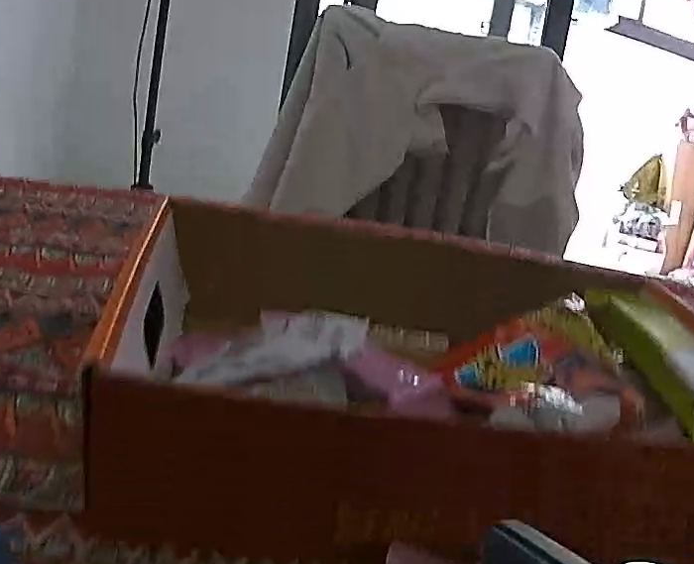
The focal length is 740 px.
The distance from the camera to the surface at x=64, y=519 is 25 centimetres.
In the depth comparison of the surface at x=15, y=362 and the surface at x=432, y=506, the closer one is the surface at x=432, y=506.
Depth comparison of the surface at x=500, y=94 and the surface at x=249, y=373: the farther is the surface at x=500, y=94.
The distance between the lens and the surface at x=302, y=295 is 46 centimetres.
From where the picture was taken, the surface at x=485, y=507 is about 26 centimetres away.
